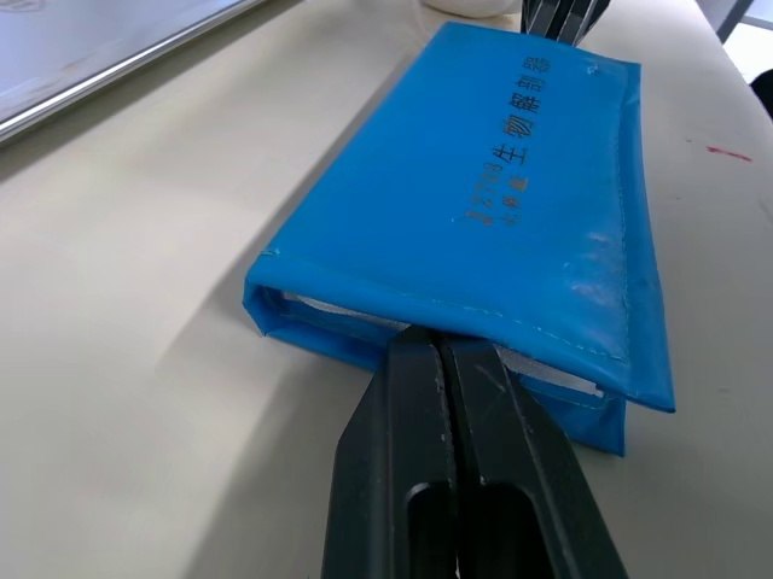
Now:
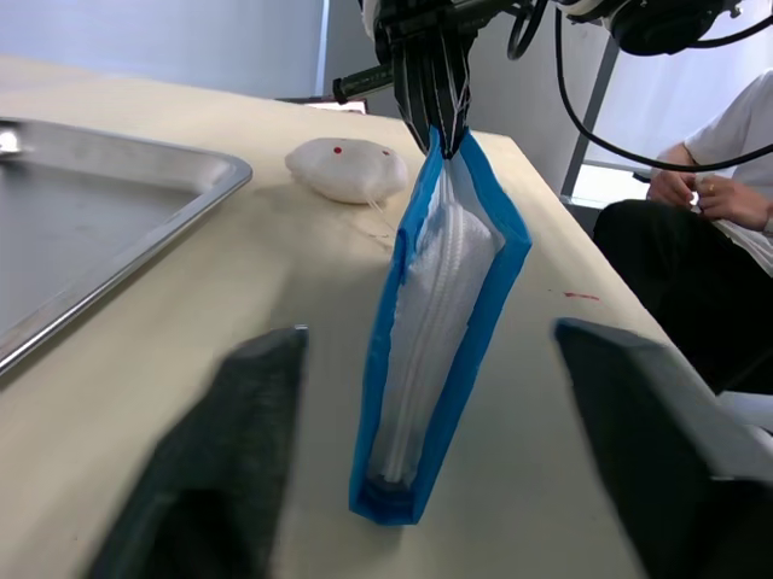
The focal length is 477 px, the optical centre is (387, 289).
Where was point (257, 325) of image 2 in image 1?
[334, 120]
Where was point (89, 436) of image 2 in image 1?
[139, 203]
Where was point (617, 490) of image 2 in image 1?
on the gripper
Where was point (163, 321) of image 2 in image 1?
[229, 100]
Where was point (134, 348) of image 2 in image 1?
[195, 122]
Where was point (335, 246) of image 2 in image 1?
hidden
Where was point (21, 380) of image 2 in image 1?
[73, 136]
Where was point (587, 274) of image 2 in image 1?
[741, 130]
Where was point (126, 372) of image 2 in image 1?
[183, 145]
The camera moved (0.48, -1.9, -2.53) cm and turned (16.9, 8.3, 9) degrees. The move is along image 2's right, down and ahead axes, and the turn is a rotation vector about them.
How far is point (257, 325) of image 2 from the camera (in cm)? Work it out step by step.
Same point in image 1: (334, 120)
Lens distortion: small
Corrected for the turn = (334, 120) rotated by (-16.9, -8.3, -9) degrees = (253, 280)
Parallax in y = 280 - 325 = -45 px
Pixels from centre = 280 - 289 = -9 px
Depth = (focal length * move down - pixels from centre * move ahead) / parallax = (477 * (-1.9) - (-9) * (-2.53)) / (-45) = (-906.3 - 22.77) / (-45) = -929.07 / (-45) = 20.6 cm
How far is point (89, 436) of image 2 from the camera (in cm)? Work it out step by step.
Same point in image 1: (139, 203)
Lens distortion: small
Corrected for the turn = (139, 203) rotated by (-16.9, -8.3, -9) degrees = (42, 393)
Parallax in x = 42 - 89 = -47 px
Pixels from centre = 42 - 387 = -345 px
Depth = (focal length * move right - pixels from centre * move ahead) / parallax = (477 * 0.48 - (-345) * (-2.53)) / (-47) = (228.96 - 872.85) / (-47) = -643.89 / (-47) = 13.7 cm
